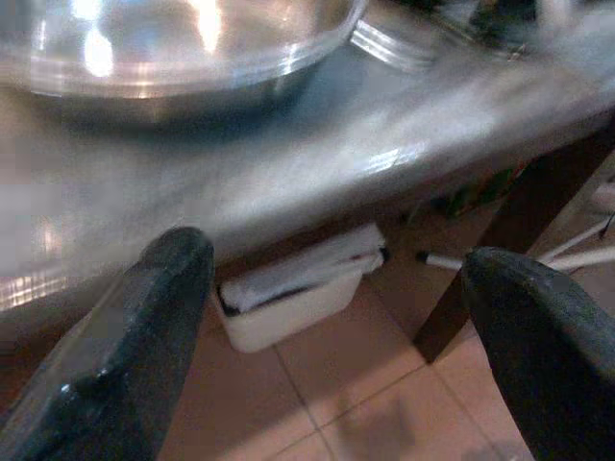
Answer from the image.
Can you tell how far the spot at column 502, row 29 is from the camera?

Approximately 0.208 metres.

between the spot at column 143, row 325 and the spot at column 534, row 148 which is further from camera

I'd go with the spot at column 534, row 148.

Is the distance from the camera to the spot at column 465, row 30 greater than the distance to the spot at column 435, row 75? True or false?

True

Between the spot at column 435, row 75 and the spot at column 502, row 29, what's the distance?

Approximately 0.067 metres.

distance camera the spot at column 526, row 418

0.074 metres from the camera.

